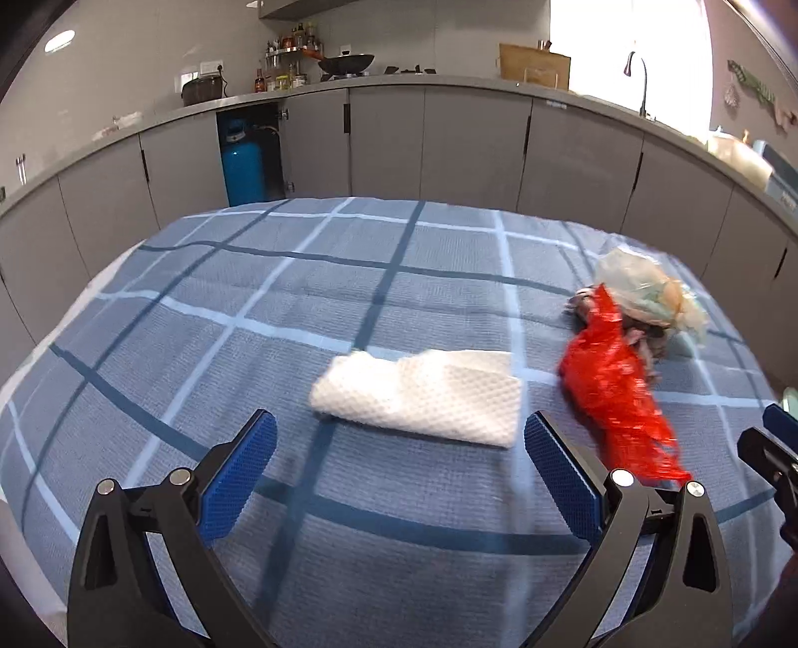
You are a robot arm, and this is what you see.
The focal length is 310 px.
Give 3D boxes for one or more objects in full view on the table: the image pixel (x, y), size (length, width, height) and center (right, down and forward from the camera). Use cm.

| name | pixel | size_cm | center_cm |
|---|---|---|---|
| white cloth | [472, 396] | [10.7, 4.4, 2.2] | [1.1, 3.7, 16.0] |

